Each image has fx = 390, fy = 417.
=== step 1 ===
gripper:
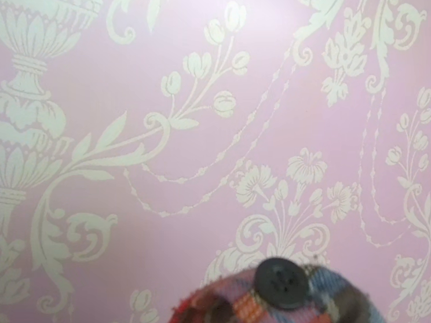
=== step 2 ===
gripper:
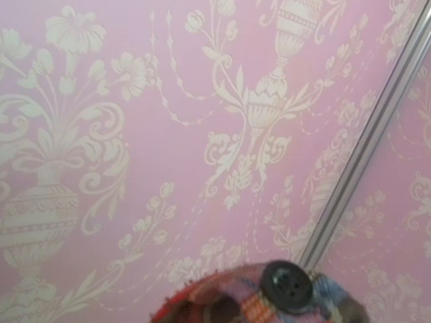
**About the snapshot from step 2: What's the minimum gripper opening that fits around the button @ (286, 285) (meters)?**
0.012

